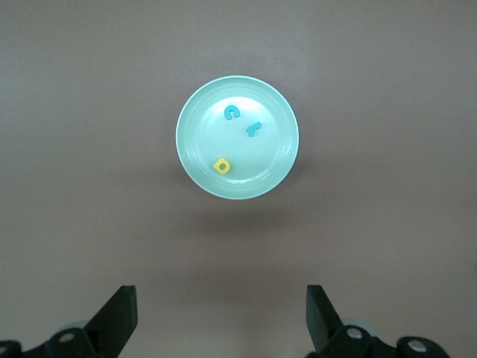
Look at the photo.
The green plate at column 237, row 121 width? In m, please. 0.196 m
